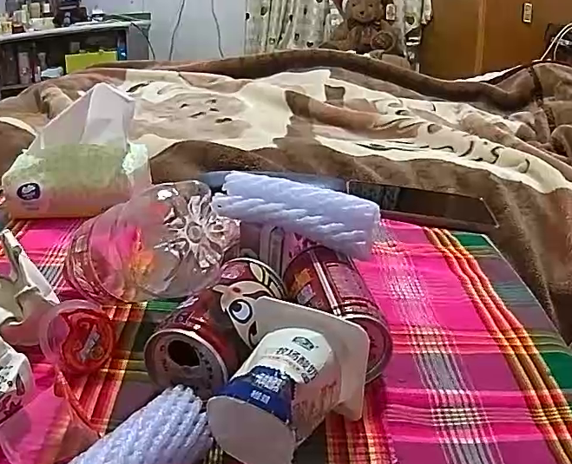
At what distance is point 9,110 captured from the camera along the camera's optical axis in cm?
100.6

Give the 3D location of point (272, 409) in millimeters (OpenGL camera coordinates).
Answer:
(-5, -70, -202)

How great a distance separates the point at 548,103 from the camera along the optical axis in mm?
1417

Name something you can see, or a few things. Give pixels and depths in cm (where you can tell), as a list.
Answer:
- clear plastic bottle [149, 240]
- tissue pack [72, 170]: 47.3 cm
- bed [384, 127]: 110.0 cm
- white yogurt bottle [272, 405]: 20.3 cm

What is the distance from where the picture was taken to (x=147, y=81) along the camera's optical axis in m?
1.60

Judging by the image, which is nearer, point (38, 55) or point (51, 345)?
point (51, 345)

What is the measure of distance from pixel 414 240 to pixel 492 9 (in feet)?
6.00

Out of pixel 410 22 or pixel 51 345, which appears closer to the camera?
pixel 51 345

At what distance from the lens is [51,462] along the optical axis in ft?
0.69

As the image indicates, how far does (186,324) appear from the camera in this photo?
248 mm

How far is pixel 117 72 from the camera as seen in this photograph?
1.70m

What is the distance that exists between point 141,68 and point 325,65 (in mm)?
631

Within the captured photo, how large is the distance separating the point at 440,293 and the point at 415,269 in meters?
0.04

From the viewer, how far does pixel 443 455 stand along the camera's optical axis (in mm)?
238

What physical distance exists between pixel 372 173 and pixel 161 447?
588mm

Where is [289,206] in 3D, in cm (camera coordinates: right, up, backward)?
(0.2, 1.6, -33.2)

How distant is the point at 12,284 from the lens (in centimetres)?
30.1

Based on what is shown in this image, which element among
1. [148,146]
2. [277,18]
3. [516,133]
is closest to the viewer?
[148,146]
